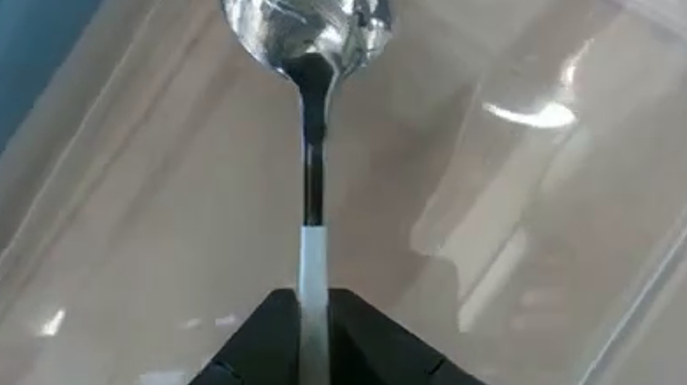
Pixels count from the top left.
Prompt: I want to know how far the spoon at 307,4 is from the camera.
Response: 101 millimetres.

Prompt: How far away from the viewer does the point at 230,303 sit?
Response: 120 millimetres.

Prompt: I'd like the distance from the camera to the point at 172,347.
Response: 119 millimetres.

